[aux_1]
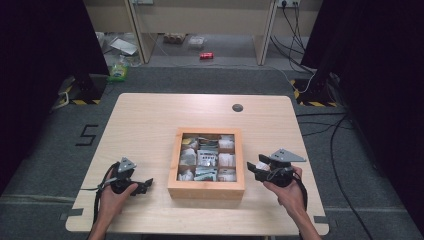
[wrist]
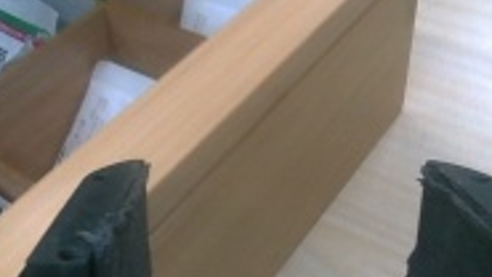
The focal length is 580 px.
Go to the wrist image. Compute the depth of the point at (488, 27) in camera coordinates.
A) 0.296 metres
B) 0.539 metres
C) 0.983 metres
A) 0.296 metres
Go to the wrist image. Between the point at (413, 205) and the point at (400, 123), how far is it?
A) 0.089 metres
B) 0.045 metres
B) 0.045 metres
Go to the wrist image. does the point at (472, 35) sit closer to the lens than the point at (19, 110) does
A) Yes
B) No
B) No
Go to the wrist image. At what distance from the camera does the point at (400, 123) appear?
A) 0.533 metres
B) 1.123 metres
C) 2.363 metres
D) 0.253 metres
D) 0.253 metres
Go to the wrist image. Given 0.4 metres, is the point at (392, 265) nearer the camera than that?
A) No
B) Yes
B) Yes
